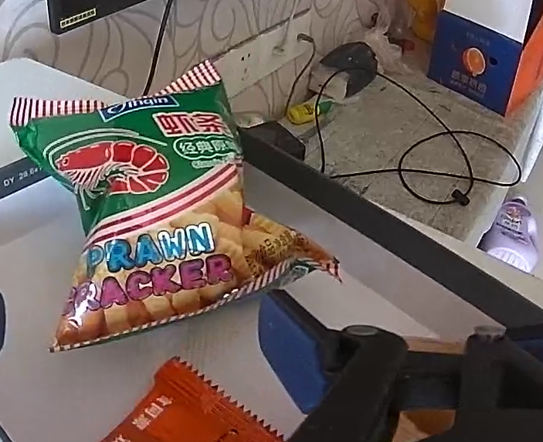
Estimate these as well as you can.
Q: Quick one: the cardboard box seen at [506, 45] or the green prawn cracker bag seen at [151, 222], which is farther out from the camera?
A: cardboard box
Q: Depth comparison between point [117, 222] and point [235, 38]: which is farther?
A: point [235, 38]
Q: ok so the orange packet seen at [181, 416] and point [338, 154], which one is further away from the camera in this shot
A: point [338, 154]
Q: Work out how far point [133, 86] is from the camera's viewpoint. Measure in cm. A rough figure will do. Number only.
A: 71
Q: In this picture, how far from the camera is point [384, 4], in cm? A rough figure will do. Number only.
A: 137
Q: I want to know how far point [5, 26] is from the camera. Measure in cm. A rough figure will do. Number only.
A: 50
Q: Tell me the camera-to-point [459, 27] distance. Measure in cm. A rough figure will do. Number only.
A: 116
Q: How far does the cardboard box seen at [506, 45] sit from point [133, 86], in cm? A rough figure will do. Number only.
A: 81
